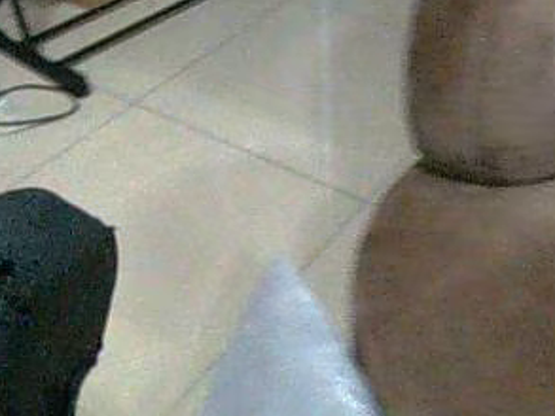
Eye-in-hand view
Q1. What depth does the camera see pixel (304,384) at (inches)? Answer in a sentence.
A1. Along the camera's viewing axis, pixel (304,384) is 24.0 inches out.

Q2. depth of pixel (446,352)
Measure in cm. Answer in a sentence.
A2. In this image, the depth of pixel (446,352) is roughly 57.4 centimeters.

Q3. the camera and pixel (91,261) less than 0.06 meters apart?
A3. No.

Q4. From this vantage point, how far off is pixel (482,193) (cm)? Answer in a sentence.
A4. The range from the camera to pixel (482,193) is 69.9 centimeters.

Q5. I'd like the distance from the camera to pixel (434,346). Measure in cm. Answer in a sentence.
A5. Looking through the camera, pixel (434,346) is about 58.1 centimeters away.

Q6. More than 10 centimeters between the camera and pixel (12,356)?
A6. No.

